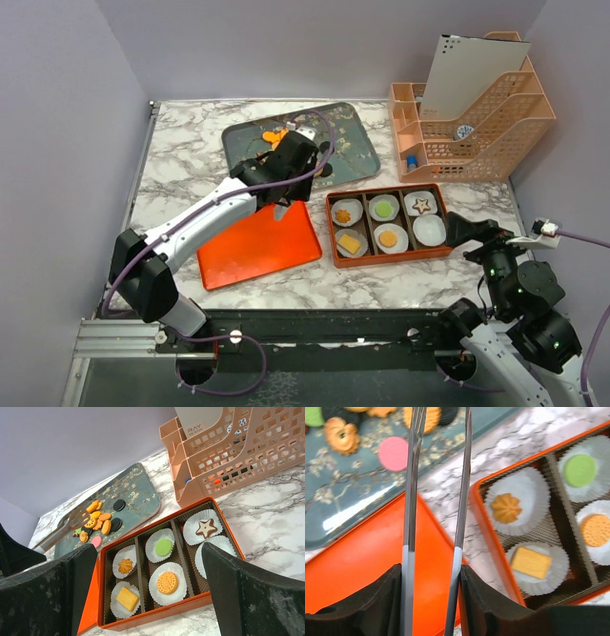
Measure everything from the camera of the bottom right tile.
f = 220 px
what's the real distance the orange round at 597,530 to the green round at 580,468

9.2 centimeters

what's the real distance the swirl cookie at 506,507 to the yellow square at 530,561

8.8 centimeters

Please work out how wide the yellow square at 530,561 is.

3.6 centimeters

